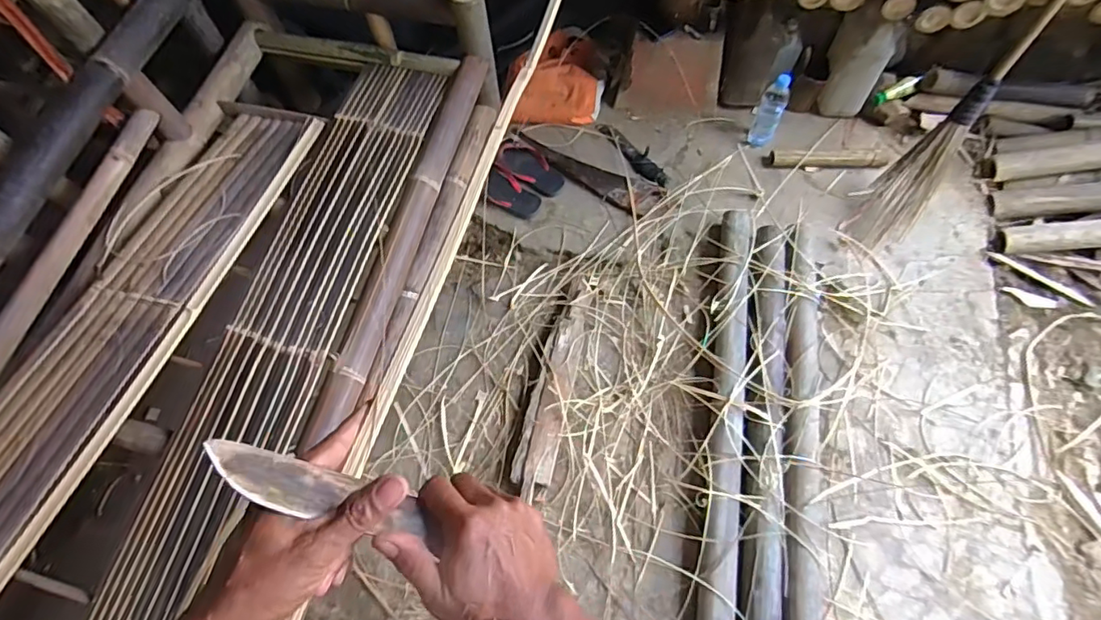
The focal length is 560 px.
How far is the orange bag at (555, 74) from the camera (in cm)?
163.7
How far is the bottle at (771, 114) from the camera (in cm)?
151.1
